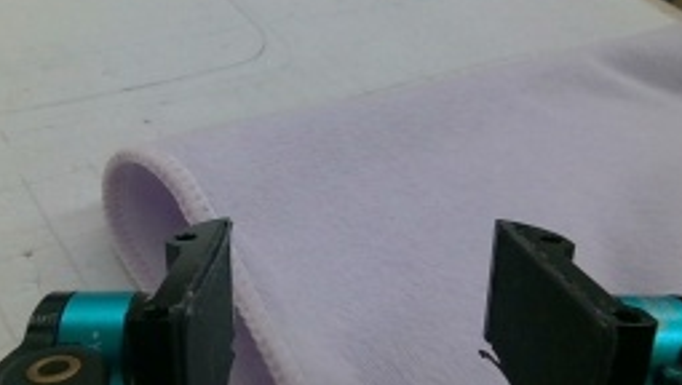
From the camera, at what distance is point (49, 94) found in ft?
0.62

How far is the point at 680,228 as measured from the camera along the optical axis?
23.4 cm

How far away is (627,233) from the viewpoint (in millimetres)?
222

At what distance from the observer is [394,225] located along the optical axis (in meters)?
0.18

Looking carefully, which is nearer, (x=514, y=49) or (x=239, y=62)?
(x=239, y=62)

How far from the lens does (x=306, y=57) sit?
253mm

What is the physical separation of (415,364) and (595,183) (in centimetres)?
13.7

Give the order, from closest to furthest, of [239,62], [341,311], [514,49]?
[341,311]
[239,62]
[514,49]

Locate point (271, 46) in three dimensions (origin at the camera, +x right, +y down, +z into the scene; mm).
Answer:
(-30, -62, 252)

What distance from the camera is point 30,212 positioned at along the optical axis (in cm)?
15.2

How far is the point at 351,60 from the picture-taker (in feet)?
0.86

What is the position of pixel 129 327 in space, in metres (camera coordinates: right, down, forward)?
(-0.026, 0.017, 0.069)

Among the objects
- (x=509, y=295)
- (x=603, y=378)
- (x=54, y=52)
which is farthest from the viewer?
(x=54, y=52)

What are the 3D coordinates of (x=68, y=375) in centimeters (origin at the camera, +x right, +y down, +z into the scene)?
(-3.1, 2.1, 6.2)

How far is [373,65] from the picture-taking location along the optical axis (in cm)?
26.4

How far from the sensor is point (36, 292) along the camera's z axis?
0.442 ft

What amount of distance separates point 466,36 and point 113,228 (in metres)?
0.23

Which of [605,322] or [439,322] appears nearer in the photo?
[605,322]

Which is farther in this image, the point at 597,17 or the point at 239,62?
the point at 597,17

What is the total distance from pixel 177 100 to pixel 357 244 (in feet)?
0.29

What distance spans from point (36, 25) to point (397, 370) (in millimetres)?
184

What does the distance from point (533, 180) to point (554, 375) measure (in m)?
0.15

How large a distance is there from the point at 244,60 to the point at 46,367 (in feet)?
0.62
